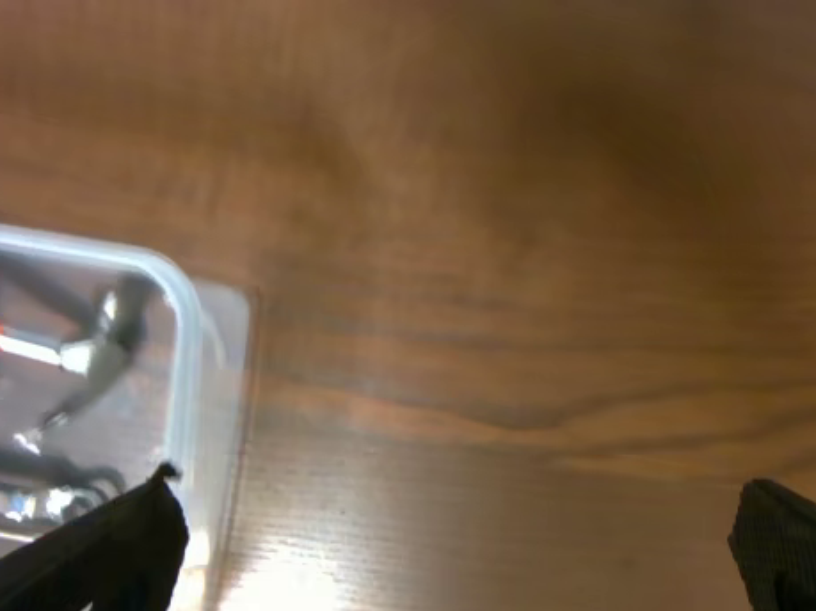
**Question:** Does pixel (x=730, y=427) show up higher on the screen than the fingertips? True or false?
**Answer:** True.

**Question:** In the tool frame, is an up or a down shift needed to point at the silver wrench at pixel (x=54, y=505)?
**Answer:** To aim directly at the silver wrench at pixel (x=54, y=505), the end effector must shift, in its own frame, down.

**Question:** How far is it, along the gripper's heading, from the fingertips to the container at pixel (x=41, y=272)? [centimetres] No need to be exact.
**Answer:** Close to 16 centimetres.

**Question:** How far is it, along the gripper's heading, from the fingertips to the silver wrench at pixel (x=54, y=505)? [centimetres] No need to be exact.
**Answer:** Close to 12 centimetres.

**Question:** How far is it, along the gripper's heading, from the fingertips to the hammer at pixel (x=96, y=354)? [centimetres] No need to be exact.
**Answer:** Close to 15 centimetres.

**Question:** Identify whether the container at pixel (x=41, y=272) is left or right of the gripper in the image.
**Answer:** Easy: left.

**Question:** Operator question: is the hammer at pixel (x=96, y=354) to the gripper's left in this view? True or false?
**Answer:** True

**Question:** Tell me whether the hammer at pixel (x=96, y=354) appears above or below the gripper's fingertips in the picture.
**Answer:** In the picture, the hammer at pixel (x=96, y=354) is above the gripper's fingertips.

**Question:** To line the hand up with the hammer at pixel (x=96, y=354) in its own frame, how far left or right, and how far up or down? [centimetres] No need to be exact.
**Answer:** The in-plane displacement from the gripper axis to the hammer at pixel (x=96, y=354) amounts to 15 centimetres to the left and 5 centimetres down.

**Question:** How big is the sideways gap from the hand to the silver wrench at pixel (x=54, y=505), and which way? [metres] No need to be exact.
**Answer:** For the silver wrench at pixel (x=54, y=505): 0.18 metres to the left.

